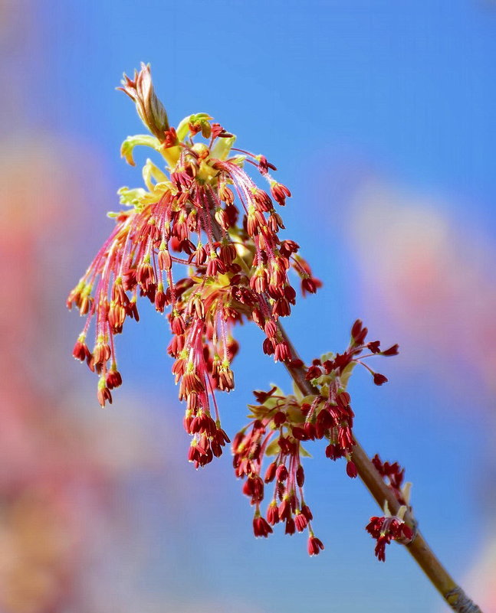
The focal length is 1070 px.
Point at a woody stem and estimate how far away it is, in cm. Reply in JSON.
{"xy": [392, 504], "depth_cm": 25.9}
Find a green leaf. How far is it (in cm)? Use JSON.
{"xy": [136, 141], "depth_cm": 25.5}
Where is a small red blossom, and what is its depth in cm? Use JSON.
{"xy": [388, 533], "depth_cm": 25.0}
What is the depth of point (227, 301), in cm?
25.0
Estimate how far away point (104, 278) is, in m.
0.259
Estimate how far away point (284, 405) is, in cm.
25.6
